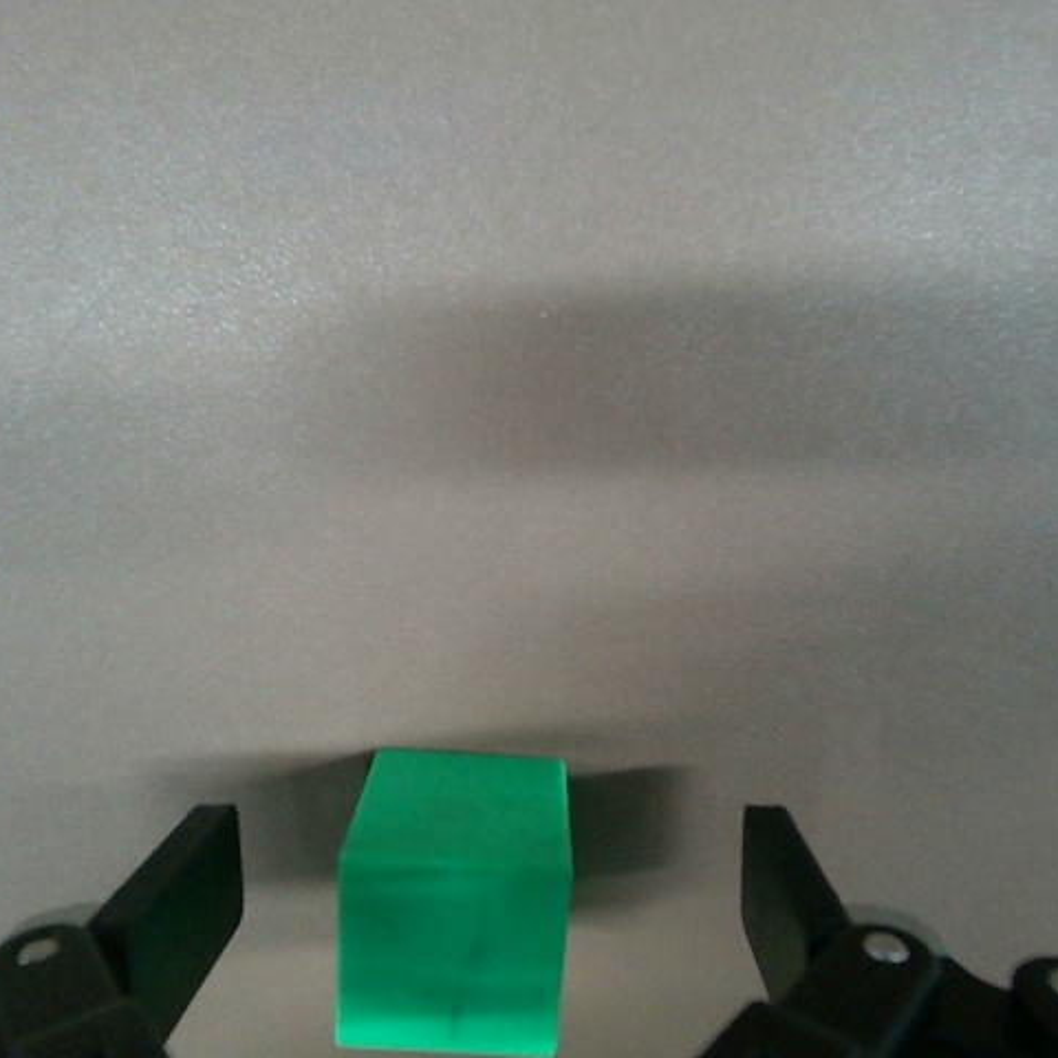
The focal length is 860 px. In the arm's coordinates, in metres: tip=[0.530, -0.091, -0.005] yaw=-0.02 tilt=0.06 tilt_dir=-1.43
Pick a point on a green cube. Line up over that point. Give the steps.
Green cube: pixel (455, 865)
Spot straight below the gripper: (493, 861)
Offset right in the picture ≈ -0.003 m
Offset up in the picture ≈ 0.020 m
Picture right, in the arm's axes = (cos(yaw), sin(yaw)) = (cos(-0.02), sin(-0.02)) = (1.000, -0.020)
Picture up, in the arm's axes = (-sin(yaw), cos(yaw)) = (0.020, 1.000)
Move = offset right · picture right + offset up · picture up = -0.003 · (1.000, -0.020) + 0.020 · (0.020, 1.000) = (-0.003, 0.020) m
Goal = tip + move = (0.530, -0.091) + (-0.003, 0.020) = (0.527, -0.071) m
Length of the move = √((-0.003)² + 0.020²) = 0.02022 m
Lined up already (within 0.02 m)? 0.02022 ≥ 0.02, so no
